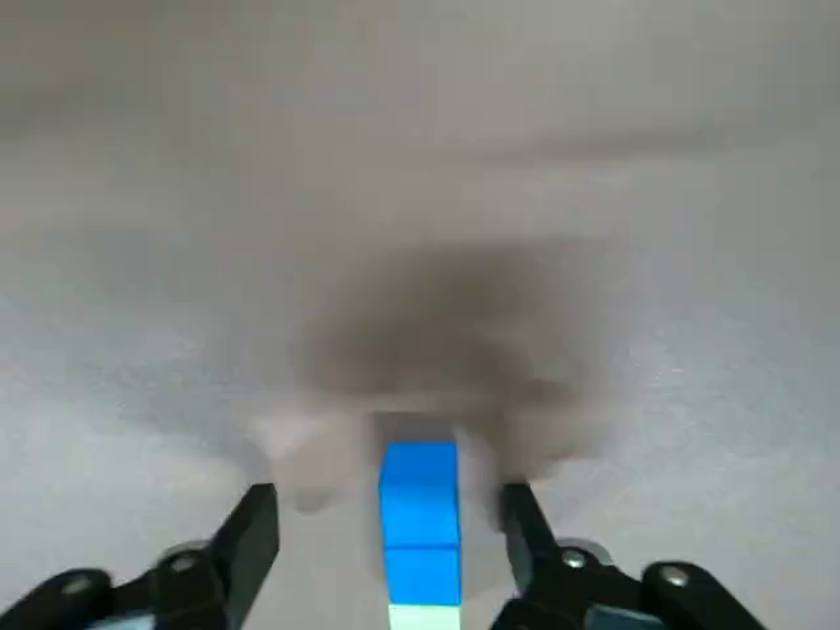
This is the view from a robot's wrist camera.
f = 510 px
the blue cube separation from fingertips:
0.037 m
